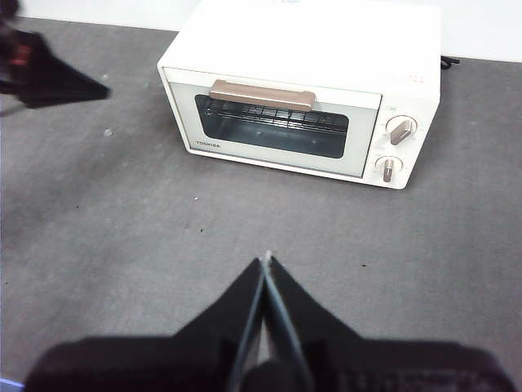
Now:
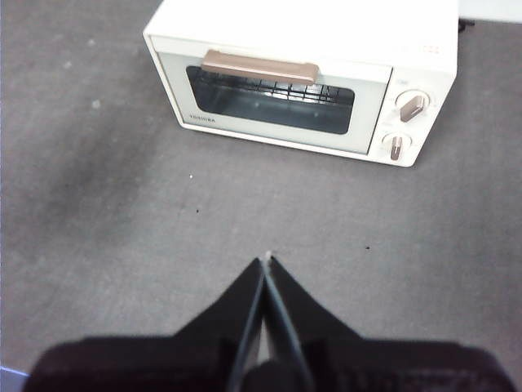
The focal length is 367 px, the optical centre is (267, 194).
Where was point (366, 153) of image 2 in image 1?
[361, 176]
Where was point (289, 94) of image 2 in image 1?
[288, 122]
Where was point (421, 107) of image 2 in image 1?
[409, 130]
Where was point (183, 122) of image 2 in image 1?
[190, 148]
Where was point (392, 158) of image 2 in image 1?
[385, 180]
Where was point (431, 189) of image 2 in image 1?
[423, 211]
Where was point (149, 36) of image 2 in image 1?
[162, 67]
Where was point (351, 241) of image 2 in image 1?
[348, 259]
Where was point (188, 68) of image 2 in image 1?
[196, 96]
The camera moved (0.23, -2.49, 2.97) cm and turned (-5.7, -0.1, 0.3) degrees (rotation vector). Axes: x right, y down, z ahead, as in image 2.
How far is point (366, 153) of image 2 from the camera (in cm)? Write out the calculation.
Match in image 1: (361, 176)
Lens distortion: small
With the camera's turn undone = (361, 176) rotated by (5.7, 0.1, -0.3) degrees = (362, 139)
Shift in y = 139 − 153 = -14 px
Pixels from centre = 139 − 194 = -55 px
Depth = (focal length × move down − pixels from centre × move ahead) / shift = (367 × (-2.49) − (-55) × 2.97) / (-14) = (-913.83 − (-163.35)) / (-14) = -750.48 / (-14) = 53.6 cm
